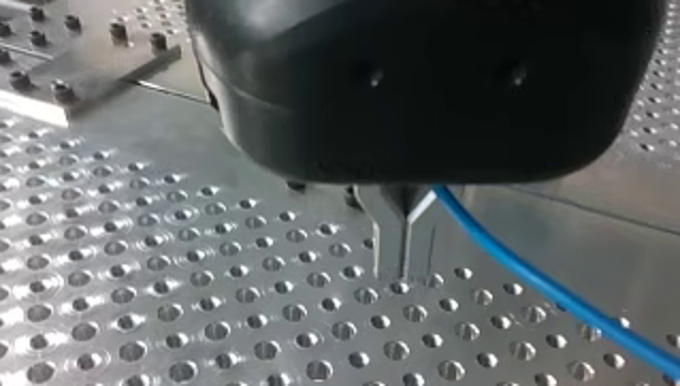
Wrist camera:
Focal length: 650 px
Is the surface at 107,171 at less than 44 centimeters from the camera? yes
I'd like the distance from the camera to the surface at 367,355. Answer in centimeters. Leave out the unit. 22.1
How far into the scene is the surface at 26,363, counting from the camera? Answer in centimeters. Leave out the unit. 21.3
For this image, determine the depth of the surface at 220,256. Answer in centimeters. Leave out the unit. 25.9
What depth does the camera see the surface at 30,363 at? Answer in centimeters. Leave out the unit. 21.3
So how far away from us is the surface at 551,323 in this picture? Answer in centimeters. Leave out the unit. 23.6
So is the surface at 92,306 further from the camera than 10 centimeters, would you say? yes
